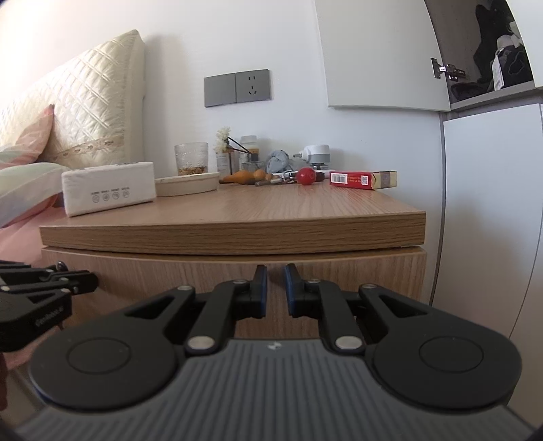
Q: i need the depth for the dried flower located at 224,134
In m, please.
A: 0.516 m.
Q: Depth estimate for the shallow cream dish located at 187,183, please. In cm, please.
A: 38.5 cm.
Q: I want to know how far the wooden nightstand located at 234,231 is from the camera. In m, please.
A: 0.170 m.
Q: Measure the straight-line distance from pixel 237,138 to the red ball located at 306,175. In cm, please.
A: 29.1 cm.
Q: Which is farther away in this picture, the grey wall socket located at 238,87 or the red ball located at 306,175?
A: The grey wall socket.
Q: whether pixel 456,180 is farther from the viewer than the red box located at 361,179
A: Yes.
